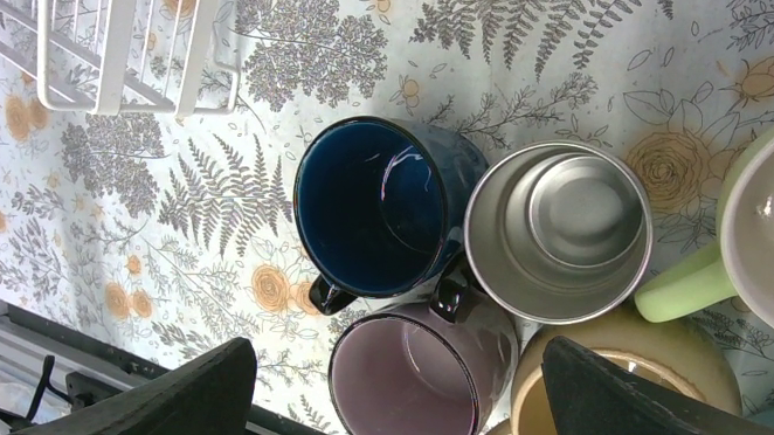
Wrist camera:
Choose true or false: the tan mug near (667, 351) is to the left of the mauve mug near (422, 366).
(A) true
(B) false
B
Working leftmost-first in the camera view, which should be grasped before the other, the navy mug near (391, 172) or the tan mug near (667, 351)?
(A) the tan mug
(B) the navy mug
B
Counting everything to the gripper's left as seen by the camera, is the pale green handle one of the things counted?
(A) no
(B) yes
A
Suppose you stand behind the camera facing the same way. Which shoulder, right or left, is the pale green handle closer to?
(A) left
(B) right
B
